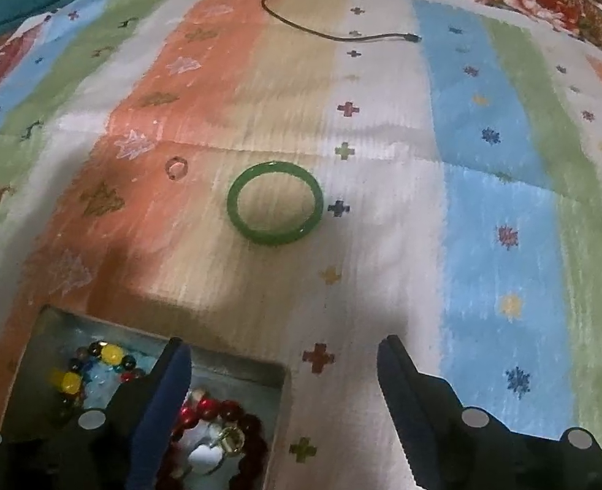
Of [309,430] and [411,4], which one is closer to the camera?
[309,430]

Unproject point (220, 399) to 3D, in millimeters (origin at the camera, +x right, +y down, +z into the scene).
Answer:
(-47, 90, 204)

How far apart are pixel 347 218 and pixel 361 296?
0.062 m

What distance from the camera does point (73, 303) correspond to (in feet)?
0.761

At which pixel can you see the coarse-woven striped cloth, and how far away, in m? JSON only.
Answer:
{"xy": [506, 221], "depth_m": 0.277}

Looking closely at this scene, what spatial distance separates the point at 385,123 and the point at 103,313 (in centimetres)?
28.3

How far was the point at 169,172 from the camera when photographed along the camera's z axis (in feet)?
0.980

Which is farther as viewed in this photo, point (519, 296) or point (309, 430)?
point (519, 296)

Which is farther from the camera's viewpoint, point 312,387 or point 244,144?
point 244,144

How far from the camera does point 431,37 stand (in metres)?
0.426

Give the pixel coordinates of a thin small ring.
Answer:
[176,167]

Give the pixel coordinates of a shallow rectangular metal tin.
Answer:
(273, 387)

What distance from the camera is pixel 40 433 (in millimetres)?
162

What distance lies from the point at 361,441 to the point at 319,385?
0.043 m

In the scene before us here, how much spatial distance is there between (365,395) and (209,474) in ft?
0.342

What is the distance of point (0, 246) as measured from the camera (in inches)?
10.00

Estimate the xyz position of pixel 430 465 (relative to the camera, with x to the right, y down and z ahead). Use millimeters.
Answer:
(29, 48, 70)

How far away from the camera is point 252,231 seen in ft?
0.892

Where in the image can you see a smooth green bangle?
(276, 210)

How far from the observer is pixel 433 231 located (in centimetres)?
27.1

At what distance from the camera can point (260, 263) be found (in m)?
0.260
